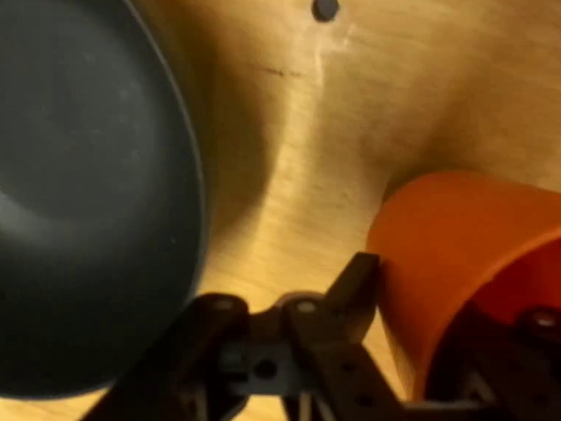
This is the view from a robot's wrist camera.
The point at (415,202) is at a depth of 16.7 centimetres.
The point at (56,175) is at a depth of 22.7 centimetres.
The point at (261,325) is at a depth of 11.9 centimetres.
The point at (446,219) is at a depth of 14.3 centimetres.
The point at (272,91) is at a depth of 19.8 centimetres.
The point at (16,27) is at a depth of 20.4 centimetres.
